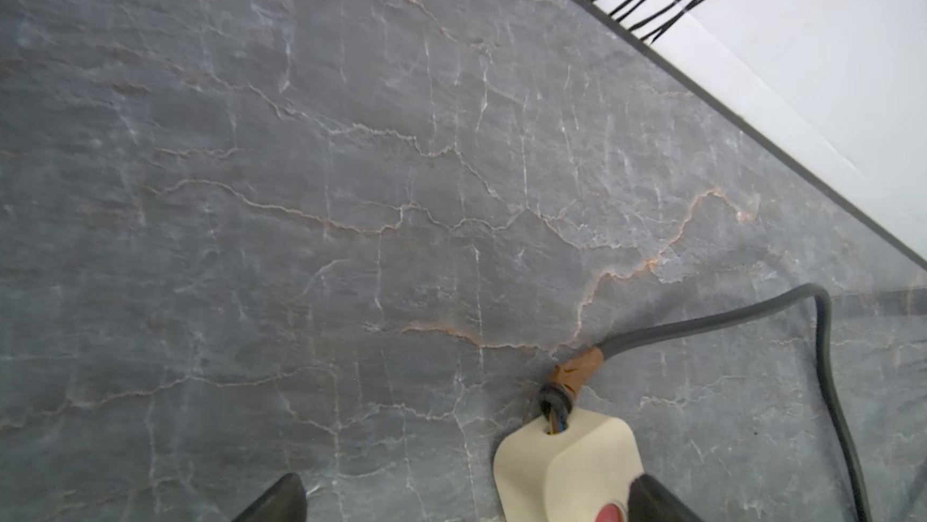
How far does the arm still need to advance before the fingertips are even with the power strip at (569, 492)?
Around 13 mm forward.
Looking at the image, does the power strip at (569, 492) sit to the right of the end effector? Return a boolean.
true
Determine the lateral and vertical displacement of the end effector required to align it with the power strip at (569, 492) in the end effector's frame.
The gripper should go 33 mm right and 22 mm down.
